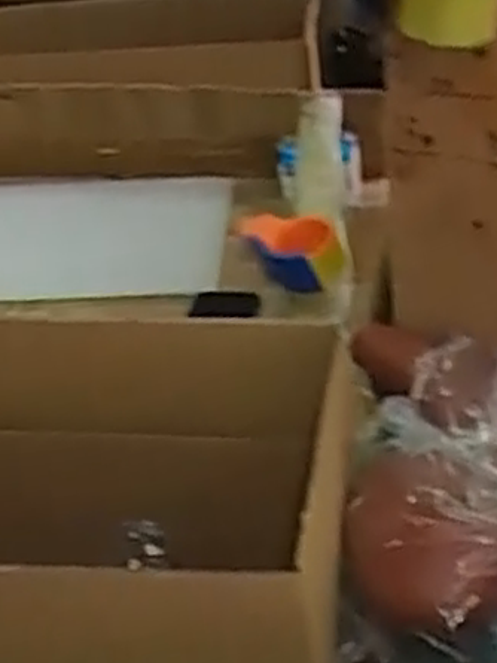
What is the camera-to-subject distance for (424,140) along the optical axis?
1001 millimetres

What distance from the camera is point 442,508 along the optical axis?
91.3cm

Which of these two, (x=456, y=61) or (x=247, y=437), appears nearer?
(x=456, y=61)

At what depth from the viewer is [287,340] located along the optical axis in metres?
1.009

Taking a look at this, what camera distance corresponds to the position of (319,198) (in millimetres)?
1306

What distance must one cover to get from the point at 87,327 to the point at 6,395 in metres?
0.129

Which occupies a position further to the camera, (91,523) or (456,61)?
(91,523)

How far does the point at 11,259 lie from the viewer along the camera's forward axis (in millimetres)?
1476

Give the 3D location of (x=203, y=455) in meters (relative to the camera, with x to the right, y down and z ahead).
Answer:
(-0.047, 0.130, 1.114)

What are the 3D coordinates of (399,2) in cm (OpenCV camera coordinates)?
(12.4, -27.0, 85.8)

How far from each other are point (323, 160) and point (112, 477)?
482mm

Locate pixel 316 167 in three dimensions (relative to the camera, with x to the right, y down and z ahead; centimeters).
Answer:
(8.6, -20.7, 133.0)

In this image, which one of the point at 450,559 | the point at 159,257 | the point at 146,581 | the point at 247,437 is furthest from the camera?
the point at 159,257

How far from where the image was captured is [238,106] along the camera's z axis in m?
1.414

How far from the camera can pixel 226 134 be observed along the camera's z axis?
144.7 centimetres

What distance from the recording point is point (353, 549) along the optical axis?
3.076 ft

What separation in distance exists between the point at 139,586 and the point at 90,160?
0.822 meters

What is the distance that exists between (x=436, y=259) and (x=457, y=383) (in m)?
0.132

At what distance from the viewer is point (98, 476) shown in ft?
3.736

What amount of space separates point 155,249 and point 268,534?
1.433ft

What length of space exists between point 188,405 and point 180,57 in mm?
607

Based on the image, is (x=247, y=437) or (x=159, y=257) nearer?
(x=247, y=437)

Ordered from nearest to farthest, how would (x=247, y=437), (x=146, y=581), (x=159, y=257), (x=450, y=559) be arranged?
(x=146, y=581)
(x=450, y=559)
(x=247, y=437)
(x=159, y=257)
